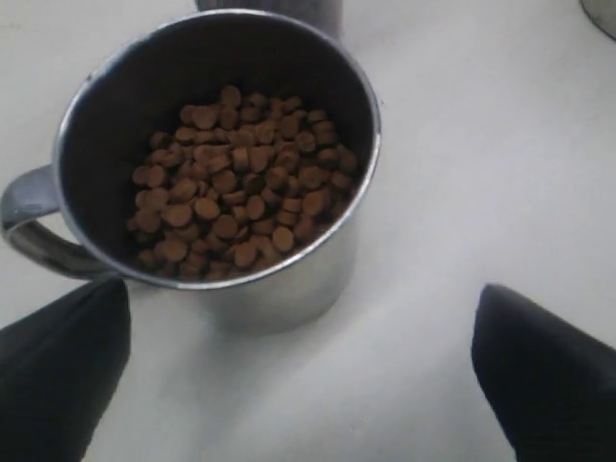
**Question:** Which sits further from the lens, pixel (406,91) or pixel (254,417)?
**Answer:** pixel (406,91)

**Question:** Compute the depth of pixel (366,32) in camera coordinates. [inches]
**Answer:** 8.8 inches

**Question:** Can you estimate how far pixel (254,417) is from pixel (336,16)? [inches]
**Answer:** 6.3 inches

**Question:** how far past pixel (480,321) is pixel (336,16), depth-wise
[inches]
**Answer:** 3.3 inches

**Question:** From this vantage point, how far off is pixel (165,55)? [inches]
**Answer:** 5.3 inches

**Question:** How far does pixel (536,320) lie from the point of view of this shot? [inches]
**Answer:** 3.9 inches

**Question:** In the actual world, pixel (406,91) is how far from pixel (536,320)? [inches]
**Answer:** 5.3 inches

